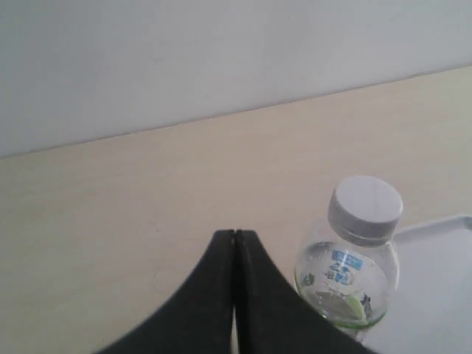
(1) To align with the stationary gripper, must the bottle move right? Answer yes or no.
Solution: No.
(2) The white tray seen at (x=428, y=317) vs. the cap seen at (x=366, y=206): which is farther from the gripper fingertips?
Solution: The white tray.
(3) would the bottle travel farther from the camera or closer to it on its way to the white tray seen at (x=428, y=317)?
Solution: Farther.
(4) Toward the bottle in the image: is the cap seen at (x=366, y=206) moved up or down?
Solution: Down.
